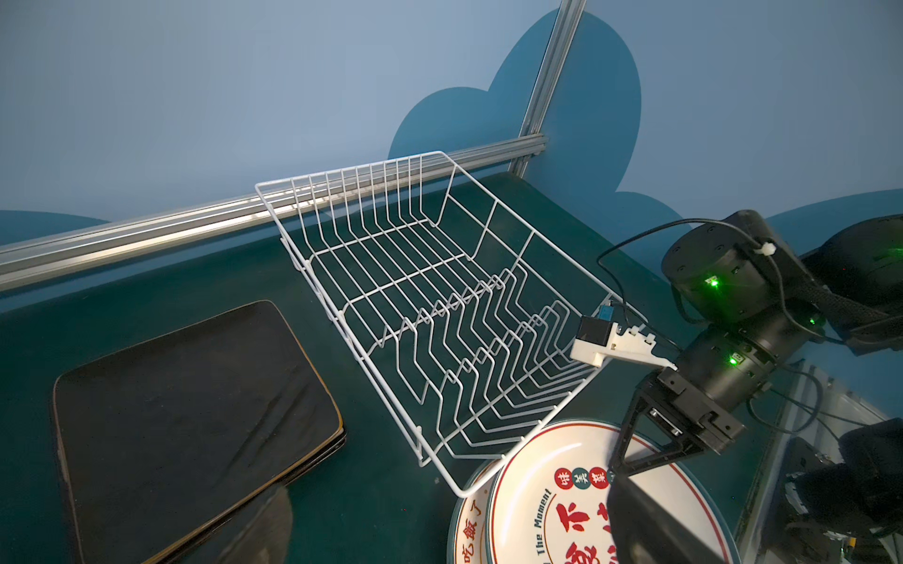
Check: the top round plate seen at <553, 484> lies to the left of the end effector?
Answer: No.
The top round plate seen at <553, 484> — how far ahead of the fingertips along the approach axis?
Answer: About 0.137 m.
